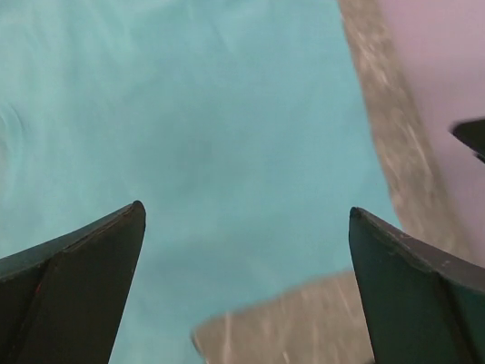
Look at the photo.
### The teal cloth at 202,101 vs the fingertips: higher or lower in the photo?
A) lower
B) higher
B

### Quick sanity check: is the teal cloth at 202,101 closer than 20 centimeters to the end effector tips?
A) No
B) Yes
A

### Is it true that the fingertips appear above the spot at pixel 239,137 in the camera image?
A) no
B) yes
A

